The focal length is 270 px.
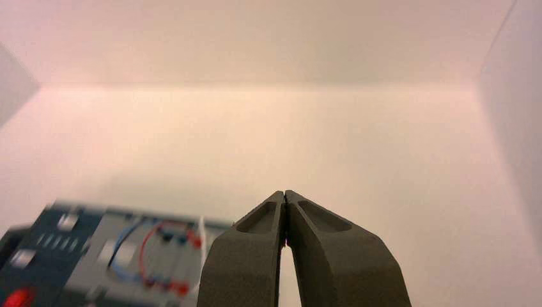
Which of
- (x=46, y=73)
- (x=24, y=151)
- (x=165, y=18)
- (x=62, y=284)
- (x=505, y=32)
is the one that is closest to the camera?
(x=62, y=284)

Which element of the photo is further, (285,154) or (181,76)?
(181,76)

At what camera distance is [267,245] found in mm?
79

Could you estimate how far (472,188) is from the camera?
42.2 cm

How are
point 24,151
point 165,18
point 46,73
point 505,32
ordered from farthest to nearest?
1. point 46,73
2. point 24,151
3. point 165,18
4. point 505,32

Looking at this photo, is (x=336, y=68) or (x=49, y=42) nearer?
(x=336, y=68)

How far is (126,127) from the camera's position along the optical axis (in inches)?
24.48

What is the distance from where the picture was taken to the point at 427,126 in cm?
50.1

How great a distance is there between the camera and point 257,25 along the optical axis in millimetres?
525

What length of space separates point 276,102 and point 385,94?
0.753ft

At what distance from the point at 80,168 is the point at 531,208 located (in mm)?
790

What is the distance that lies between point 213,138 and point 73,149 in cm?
32.8

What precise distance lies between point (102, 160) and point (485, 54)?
2.547 ft

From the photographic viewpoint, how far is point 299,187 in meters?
0.467

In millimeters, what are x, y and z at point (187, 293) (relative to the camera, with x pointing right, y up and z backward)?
(-92, -161, -315)

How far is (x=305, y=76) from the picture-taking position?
23.36 inches

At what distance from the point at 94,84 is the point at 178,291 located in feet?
2.154

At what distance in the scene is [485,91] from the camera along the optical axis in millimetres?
497

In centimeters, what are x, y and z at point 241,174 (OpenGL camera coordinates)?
(-4.7, -3.6, -49.9)

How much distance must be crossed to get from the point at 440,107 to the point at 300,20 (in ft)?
1.041

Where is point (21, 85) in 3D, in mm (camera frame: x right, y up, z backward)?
(-671, 191, -736)

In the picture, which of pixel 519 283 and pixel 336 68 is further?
pixel 336 68

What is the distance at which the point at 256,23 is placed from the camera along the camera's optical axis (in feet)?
1.711
